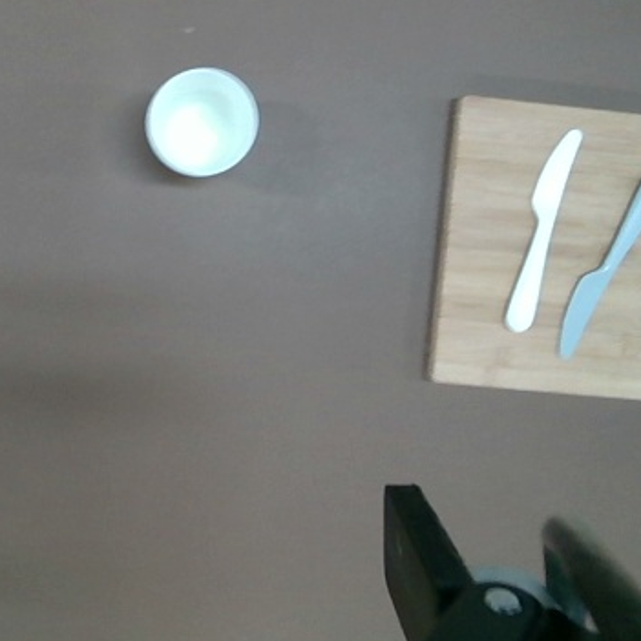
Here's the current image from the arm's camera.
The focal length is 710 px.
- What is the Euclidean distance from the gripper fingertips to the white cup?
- 0.432 m
